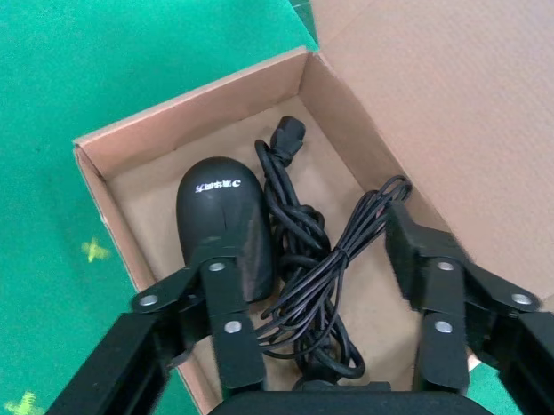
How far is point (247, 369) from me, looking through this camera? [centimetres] 8.0
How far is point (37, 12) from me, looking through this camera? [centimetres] 34.8
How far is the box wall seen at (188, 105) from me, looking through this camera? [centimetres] 27.5
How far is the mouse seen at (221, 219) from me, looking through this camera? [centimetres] 26.4
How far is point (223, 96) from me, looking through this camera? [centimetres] 29.0
